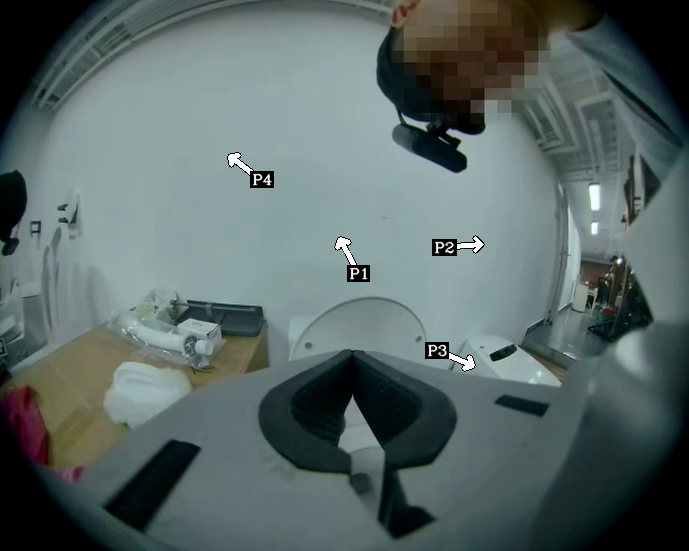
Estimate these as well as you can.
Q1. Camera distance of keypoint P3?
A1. Depth: 627 mm.

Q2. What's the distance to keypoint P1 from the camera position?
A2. Maybe 518 mm.

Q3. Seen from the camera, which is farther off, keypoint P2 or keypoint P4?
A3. Keypoint P2 is deeper.

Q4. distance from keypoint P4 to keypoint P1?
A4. roughly 463 mm

